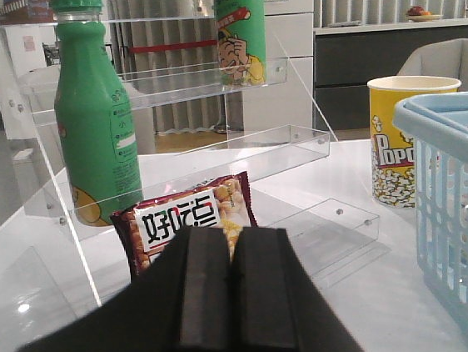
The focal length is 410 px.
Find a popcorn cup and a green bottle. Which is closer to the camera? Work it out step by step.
Popcorn cup: at (392, 148), depth ≈ 57.2 cm
Green bottle: at (92, 104), depth ≈ 34.6 cm
Depths: 34.6 < 57.2
Closer to the camera: green bottle
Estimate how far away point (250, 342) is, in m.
0.067
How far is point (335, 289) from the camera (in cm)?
43.1
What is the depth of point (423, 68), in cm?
158.2
